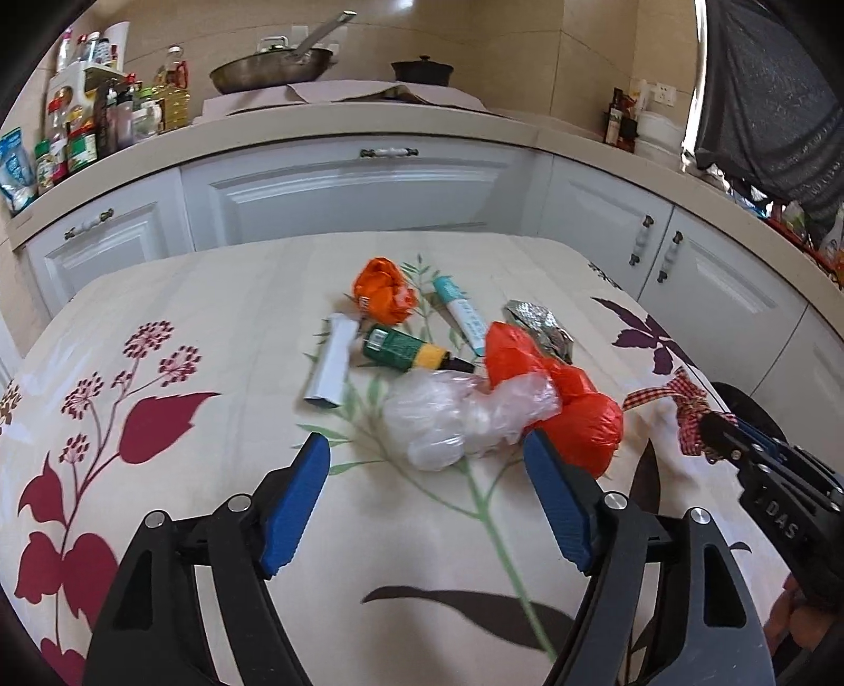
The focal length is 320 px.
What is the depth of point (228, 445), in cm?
15.1
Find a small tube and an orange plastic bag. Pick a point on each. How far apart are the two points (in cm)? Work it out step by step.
Small tube: pixel (467, 317), depth: about 24.6 cm
Orange plastic bag: pixel (382, 291), depth: about 22.9 cm
Offset across the image: about 6.5 cm
Depth offset = 24.6 - 22.9 = 1.7 cm
Total distance = sqrt(offset across the image^2 + depth offset^2) = sqrt(6.5^2 + 1.7^2) = 6.7 cm
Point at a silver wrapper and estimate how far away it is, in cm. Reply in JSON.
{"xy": [537, 320], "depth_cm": 24.6}
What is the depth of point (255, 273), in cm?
29.2
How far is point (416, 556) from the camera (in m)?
0.122
